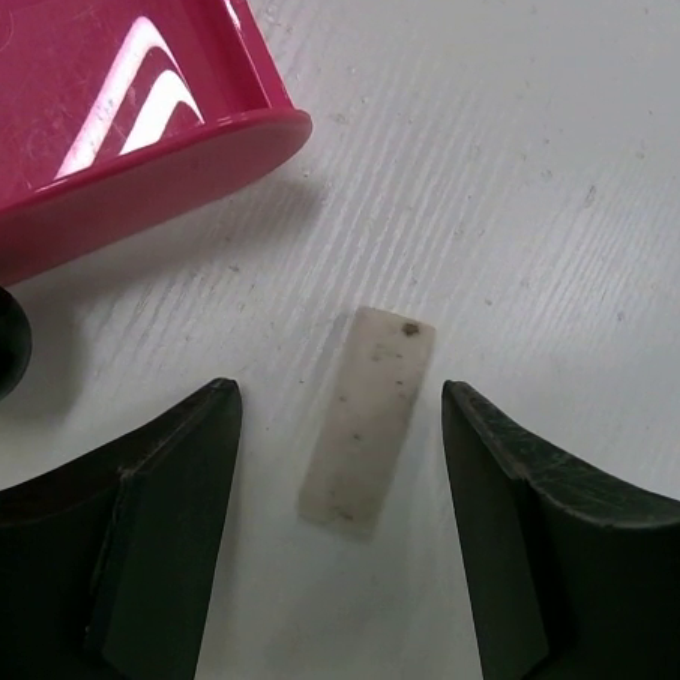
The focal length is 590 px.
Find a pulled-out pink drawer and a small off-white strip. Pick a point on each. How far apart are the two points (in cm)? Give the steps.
Pulled-out pink drawer: at (29, 80), depth ≈ 14.5 cm
Small off-white strip: at (365, 419), depth ≈ 15.6 cm
Offset across the image ≈ 12.0 cm
Depth offset = 15.6 - 14.5 = 1.1 cm
Straight-line distance = √(offset across the image² + depth offset²) = √(12.0² + 1.1²) = 12.1 cm
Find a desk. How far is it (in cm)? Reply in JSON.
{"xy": [599, 140], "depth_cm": 17.0}
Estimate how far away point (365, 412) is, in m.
0.16
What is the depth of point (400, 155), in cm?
16.1
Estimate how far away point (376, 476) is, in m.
0.15
